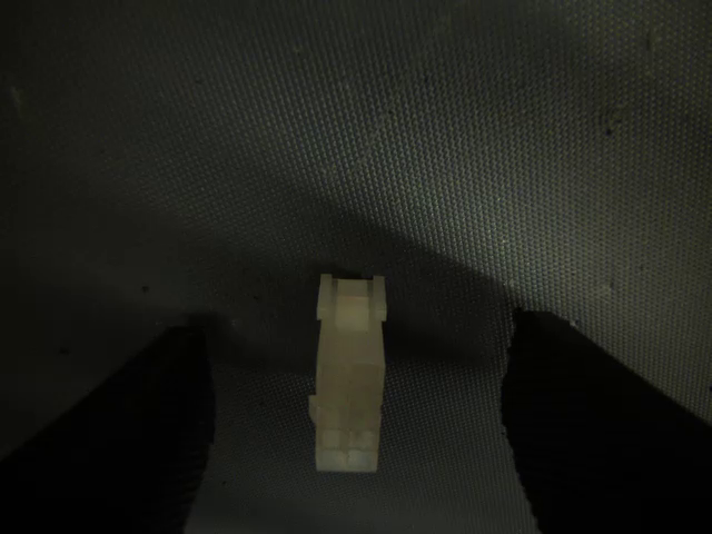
Find the white terminal and give the pixel.
Answer: (353,377)
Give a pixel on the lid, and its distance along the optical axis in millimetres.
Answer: No lid in view
